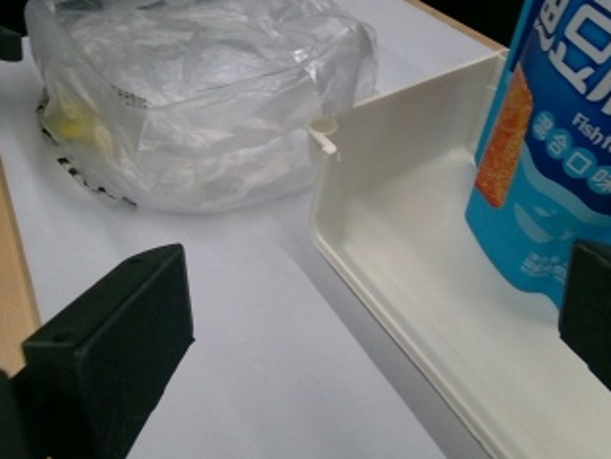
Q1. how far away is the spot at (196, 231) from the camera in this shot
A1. 31.0 centimetres

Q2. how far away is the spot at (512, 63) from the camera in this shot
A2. 25.2 centimetres

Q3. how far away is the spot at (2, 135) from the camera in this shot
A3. 38.0 centimetres

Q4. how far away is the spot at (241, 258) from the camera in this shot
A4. 29.4 centimetres

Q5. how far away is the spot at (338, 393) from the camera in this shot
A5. 23.4 centimetres

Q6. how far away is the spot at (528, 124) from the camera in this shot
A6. 22.7 centimetres

